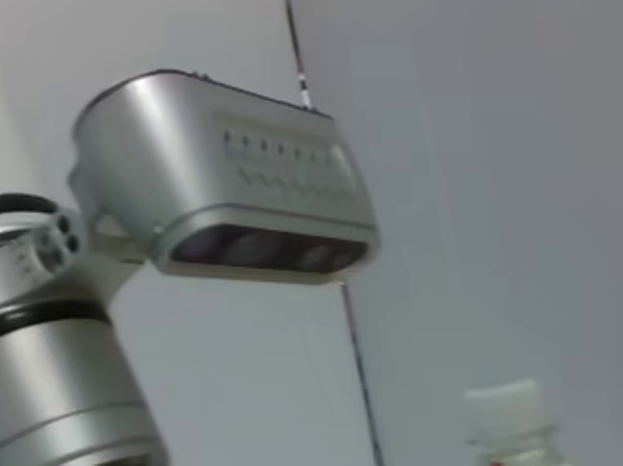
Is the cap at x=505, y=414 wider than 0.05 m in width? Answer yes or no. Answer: no
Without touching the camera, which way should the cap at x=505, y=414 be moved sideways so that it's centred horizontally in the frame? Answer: left
